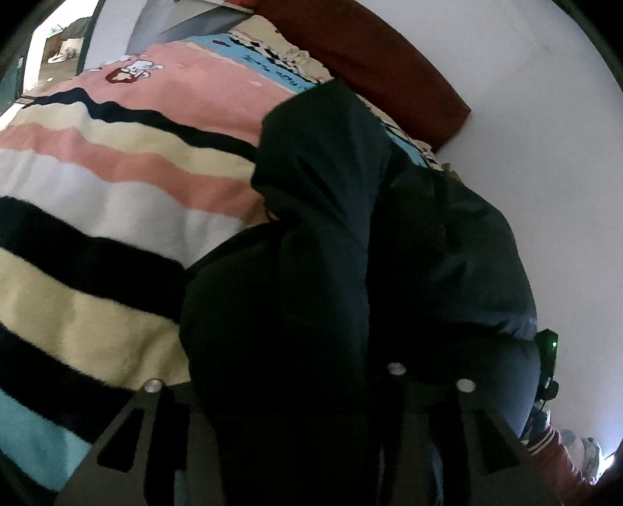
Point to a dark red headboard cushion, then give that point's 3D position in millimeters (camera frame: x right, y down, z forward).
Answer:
(374, 62), at (369, -1101, 945)

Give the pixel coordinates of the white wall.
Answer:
(526, 117)

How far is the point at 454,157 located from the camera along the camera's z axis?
1.297 meters

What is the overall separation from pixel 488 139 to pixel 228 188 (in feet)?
5.488

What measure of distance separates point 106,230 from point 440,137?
179.1 cm

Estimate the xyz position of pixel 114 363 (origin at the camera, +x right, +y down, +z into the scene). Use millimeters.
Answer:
(-94, 50, 81)

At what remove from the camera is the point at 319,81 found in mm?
829

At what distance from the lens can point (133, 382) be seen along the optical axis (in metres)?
0.083

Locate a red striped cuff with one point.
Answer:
(545, 444)

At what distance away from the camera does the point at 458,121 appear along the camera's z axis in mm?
1206

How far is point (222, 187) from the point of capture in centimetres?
18.4

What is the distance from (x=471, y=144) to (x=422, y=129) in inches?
14.36

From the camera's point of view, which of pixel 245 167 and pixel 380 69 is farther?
pixel 380 69

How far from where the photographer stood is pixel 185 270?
133mm

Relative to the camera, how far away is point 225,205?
0.176 metres

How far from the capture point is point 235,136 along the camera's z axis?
238 mm

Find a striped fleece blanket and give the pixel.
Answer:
(97, 218)

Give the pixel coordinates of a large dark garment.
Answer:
(351, 241)

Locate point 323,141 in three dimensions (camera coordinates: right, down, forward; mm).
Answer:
(7, -53, 96)

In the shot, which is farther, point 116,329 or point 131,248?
point 131,248

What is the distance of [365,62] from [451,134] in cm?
79.8

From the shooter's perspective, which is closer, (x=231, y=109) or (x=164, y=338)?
(x=164, y=338)
